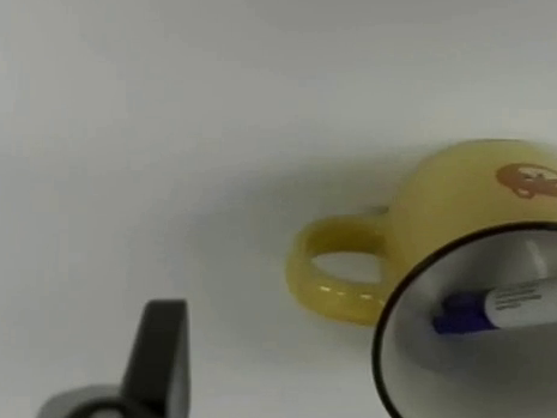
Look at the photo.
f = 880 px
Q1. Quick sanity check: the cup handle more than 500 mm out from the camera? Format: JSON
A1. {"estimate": false}

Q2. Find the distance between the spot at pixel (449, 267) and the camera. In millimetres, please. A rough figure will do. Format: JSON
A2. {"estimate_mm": 362}

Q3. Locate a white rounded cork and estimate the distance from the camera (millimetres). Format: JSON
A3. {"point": null, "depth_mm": null}

